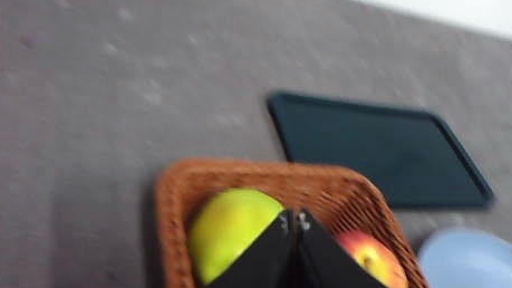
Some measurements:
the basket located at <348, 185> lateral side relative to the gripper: right
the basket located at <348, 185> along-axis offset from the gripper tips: 28 centimeters
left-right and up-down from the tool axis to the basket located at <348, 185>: right 5 centimeters, down 13 centimeters
